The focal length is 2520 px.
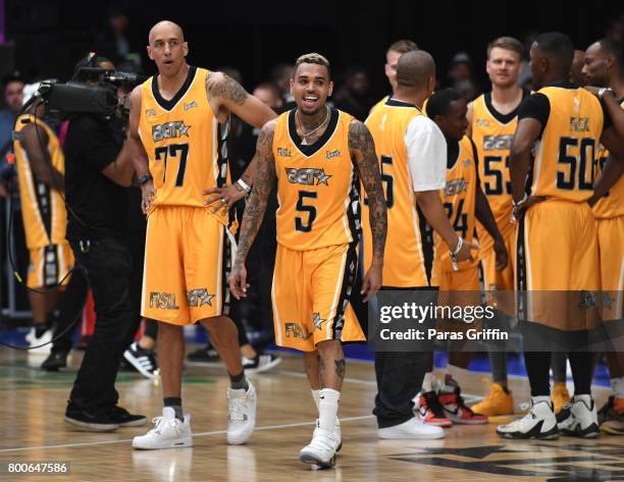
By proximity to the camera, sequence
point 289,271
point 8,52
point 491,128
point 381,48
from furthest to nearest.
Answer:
point 381,48
point 8,52
point 491,128
point 289,271

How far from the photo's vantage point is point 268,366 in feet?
66.4

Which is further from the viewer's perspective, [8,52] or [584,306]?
[8,52]

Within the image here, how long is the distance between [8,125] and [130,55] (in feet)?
4.75

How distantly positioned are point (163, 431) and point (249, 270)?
188 inches

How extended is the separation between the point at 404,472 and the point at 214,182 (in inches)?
86.8

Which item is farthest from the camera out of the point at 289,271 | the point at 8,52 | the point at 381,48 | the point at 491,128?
the point at 381,48

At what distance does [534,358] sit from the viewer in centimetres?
1473

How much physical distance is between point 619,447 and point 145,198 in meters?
2.97

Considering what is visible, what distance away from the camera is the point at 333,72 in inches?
1356

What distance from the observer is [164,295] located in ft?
45.1

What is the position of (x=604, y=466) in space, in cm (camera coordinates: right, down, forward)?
(148, 114, 1270)

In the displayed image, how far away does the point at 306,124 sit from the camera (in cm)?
1293

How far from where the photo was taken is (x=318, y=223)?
1284 cm

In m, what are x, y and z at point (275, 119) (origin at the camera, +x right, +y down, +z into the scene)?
(-0.19, -0.64, 13.20)

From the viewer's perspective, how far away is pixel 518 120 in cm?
1462

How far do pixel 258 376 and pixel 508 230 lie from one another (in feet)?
12.0

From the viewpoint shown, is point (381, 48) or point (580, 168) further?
point (381, 48)

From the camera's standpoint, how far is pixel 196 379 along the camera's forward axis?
19213 millimetres

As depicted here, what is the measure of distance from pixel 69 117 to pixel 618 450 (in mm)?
4300

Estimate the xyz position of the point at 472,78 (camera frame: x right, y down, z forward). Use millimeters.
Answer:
(1725, -1741, 27024)

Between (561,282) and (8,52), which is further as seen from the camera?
(8,52)

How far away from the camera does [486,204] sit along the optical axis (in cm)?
1577
